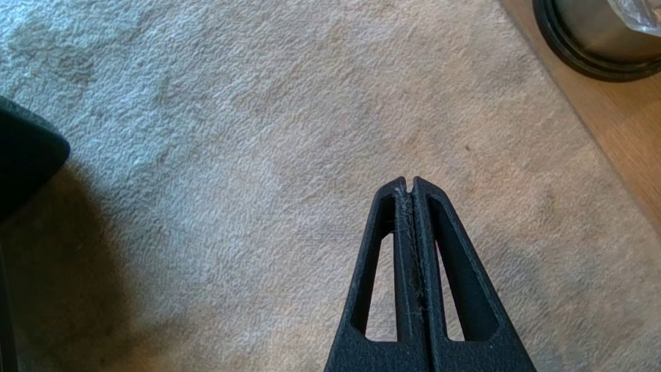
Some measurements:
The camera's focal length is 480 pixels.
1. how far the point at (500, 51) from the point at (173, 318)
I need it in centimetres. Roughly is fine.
roughly 56 centimetres
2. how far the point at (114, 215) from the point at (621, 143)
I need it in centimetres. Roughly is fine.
roughly 68 centimetres
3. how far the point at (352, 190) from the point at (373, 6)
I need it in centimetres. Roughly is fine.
roughly 25 centimetres
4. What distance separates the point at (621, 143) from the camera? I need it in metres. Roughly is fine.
Estimated at 0.62 metres.
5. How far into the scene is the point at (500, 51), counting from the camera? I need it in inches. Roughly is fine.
Roughly 25 inches.
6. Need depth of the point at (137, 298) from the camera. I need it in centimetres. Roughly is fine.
Roughly 65 centimetres.
